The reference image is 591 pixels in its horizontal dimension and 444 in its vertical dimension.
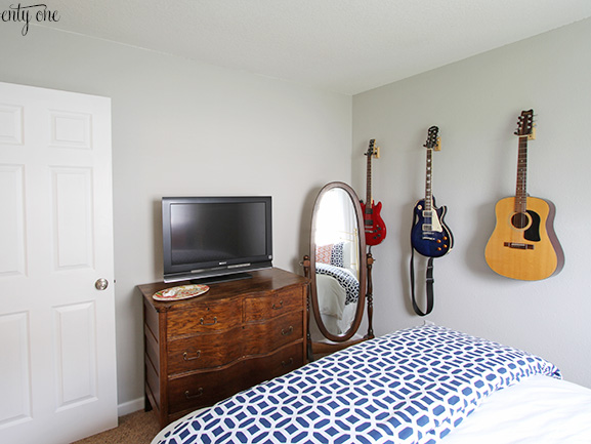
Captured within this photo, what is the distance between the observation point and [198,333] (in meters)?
2.00

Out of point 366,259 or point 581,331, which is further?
point 366,259

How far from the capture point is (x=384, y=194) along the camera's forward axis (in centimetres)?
315

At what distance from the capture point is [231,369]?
2.13 meters

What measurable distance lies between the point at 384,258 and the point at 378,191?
2.02 ft

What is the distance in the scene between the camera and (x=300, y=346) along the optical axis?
8.19ft

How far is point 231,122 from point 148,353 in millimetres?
1747

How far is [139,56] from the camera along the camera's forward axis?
226cm

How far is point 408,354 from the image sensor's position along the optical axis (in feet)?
5.12

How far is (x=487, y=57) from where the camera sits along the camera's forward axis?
240 cm

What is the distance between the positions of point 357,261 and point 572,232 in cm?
148

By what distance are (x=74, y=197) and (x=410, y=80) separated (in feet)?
8.53

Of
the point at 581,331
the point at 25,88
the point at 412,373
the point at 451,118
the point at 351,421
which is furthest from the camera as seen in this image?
the point at 451,118

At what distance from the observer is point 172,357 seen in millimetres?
1937

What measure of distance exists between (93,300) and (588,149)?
2.96m

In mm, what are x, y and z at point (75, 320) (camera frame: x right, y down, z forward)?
(-1262, 563, 1945)

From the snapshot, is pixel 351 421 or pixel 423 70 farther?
pixel 423 70

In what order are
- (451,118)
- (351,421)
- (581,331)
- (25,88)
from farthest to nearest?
(451,118) > (581,331) > (25,88) > (351,421)

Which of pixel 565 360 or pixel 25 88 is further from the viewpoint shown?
pixel 565 360

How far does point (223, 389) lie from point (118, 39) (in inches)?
89.0

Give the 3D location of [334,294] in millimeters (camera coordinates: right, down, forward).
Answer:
(337, 636, 3047)

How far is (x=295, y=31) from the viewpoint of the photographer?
6.80ft

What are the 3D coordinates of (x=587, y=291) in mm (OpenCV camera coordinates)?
(1662, 398, 2039)
